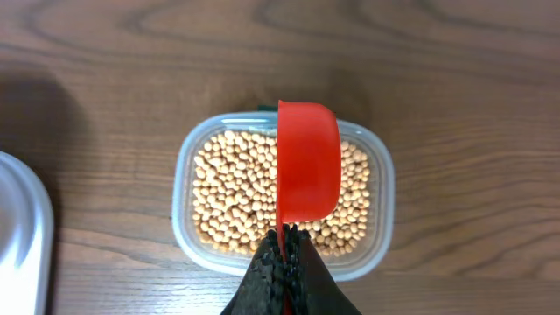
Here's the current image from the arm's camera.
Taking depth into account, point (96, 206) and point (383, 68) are 320 mm apart.
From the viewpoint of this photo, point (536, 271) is 276 mm away.
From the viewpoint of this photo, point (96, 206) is 276 mm away.
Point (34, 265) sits 250 mm from the camera.
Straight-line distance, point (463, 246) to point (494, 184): 71 mm.
